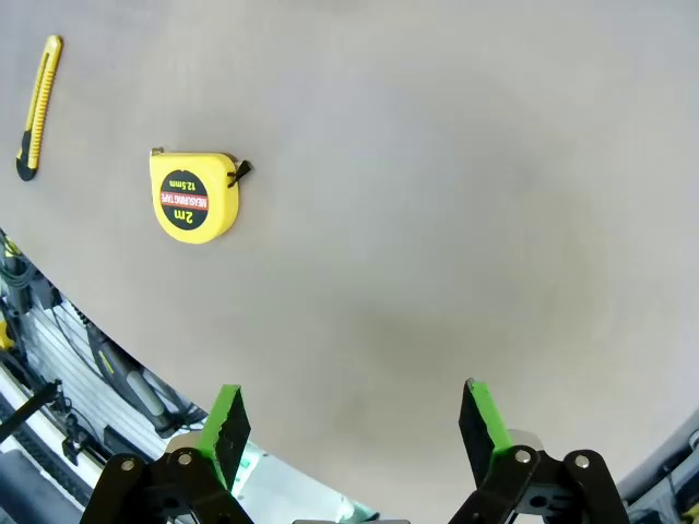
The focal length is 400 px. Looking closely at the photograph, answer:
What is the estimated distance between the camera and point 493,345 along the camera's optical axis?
237mm

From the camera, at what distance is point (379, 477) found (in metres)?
0.301

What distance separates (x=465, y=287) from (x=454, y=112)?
0.331ft

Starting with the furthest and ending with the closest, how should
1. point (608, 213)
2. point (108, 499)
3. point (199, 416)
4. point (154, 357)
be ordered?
point (199, 416)
point (154, 357)
point (608, 213)
point (108, 499)

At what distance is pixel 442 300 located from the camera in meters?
0.236

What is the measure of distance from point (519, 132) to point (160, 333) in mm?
304

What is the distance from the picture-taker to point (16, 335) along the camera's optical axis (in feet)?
1.969

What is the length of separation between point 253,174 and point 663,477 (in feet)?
6.259

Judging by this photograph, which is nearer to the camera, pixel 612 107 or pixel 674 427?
pixel 612 107

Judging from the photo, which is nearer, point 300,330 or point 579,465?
point 579,465

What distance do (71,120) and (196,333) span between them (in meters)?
0.214

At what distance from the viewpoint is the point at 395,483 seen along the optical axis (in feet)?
0.984

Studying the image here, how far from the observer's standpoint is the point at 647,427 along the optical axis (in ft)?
0.747

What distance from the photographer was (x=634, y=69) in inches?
6.28

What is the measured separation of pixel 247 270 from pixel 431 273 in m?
0.122

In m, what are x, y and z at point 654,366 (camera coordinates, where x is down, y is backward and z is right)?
(0.065, -0.212, 0.211)

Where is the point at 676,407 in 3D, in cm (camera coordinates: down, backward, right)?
(10.3, -21.7, 25.0)

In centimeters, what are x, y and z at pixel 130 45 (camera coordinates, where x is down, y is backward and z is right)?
(-16.7, -22.6, -16.1)

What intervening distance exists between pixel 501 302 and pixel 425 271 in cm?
5.1

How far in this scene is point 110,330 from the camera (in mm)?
325

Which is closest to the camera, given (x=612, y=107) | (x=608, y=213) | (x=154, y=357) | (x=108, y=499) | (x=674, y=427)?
(x=108, y=499)

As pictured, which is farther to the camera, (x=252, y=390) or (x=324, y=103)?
(x=252, y=390)

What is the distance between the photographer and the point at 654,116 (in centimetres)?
16.5
